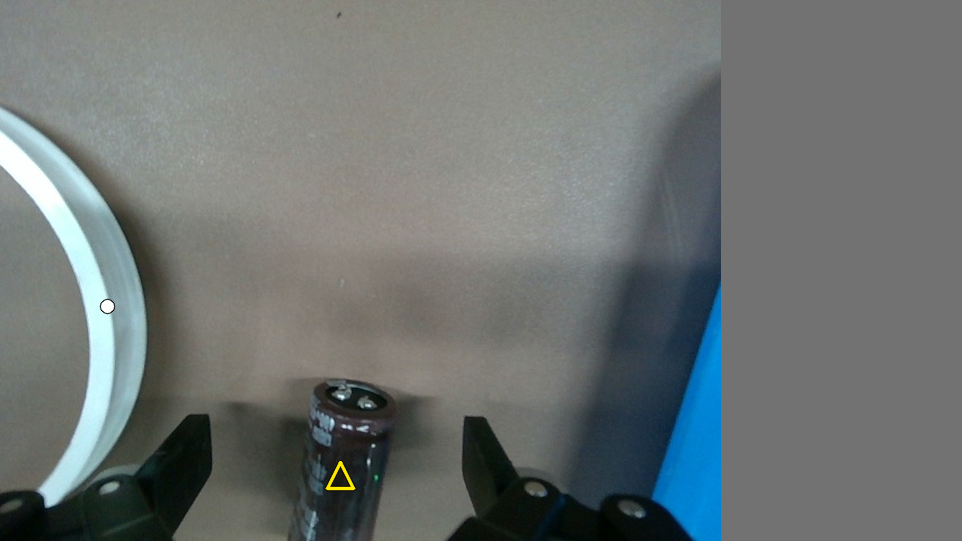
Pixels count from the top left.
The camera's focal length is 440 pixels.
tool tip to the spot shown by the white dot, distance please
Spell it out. Nine centimetres.
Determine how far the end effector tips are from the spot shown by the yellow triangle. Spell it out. Three centimetres.
